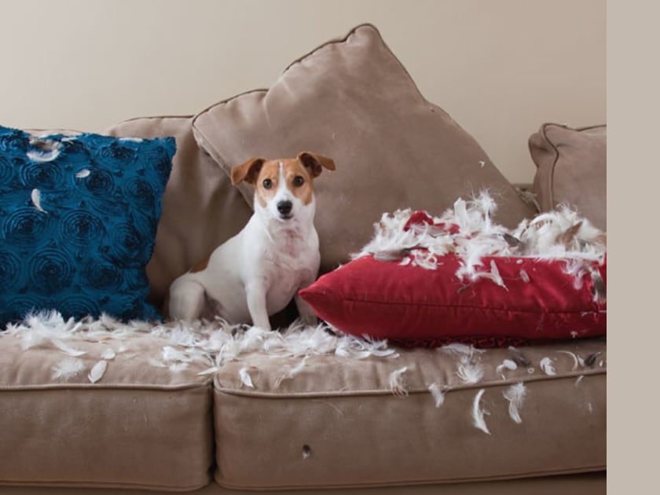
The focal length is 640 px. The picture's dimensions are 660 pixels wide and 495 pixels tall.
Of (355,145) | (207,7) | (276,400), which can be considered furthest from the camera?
(207,7)

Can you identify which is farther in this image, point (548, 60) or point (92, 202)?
point (548, 60)

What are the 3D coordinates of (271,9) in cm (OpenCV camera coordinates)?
(-18, -74, 198)

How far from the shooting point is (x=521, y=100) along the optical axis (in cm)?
206

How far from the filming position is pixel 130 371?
3.20ft

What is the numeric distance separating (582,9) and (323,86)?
3.15ft

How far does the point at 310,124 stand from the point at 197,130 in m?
0.29

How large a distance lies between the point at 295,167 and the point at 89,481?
787 mm

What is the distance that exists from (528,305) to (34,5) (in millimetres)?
1768

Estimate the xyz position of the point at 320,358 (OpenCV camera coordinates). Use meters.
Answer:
(-0.01, 0.18, 1.04)

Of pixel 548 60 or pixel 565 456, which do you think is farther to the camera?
pixel 548 60

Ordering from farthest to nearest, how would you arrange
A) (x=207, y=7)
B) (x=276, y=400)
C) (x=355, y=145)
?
(x=207, y=7), (x=355, y=145), (x=276, y=400)

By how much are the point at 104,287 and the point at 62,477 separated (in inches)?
17.9

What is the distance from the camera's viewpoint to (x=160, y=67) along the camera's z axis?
6.51ft

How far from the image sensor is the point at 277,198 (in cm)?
141

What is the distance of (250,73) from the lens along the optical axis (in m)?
2.00

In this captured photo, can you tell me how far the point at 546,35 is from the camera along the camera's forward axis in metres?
2.05

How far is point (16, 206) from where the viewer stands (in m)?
1.27

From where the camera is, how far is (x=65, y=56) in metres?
1.96

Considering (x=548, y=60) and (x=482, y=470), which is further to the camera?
(x=548, y=60)

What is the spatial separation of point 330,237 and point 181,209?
0.39 meters

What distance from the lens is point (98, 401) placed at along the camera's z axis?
36.9 inches

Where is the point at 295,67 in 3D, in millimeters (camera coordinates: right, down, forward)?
(-93, -478, 1690)
